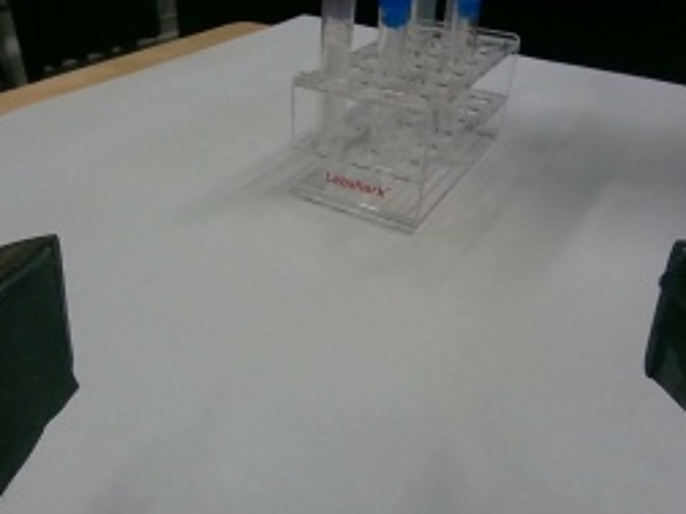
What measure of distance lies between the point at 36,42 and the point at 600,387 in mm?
2458

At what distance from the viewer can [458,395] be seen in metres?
0.23

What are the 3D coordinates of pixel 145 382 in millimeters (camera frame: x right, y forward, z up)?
(-78, 229, -49)

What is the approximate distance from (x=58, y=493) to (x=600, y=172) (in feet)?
1.19

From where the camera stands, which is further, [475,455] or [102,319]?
[102,319]

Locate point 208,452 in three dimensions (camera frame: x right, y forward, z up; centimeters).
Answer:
(-4.7, 20.4, -6.8)

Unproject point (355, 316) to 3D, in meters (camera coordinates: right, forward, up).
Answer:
(0.005, 0.267, -0.027)

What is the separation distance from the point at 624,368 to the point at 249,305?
161mm

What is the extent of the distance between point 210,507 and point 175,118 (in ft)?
1.06

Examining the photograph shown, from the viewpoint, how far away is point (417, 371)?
0.24 meters

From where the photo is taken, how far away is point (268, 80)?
1.694 ft

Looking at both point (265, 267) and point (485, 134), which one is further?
point (485, 134)

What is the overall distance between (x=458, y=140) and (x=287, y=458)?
28.6 cm

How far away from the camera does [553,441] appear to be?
21.8 centimetres

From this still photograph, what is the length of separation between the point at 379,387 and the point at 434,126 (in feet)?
0.46

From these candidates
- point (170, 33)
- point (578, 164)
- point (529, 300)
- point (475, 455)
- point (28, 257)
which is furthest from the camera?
point (170, 33)

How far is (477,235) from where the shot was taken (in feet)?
1.08

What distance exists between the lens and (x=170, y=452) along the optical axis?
20.3 cm

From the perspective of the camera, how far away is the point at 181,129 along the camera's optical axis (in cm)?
42.5

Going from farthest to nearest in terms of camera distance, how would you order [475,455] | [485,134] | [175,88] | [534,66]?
[534,66]
[175,88]
[485,134]
[475,455]

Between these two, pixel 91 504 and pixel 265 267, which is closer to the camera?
pixel 91 504

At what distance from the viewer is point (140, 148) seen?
39.6cm

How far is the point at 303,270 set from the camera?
0.29m
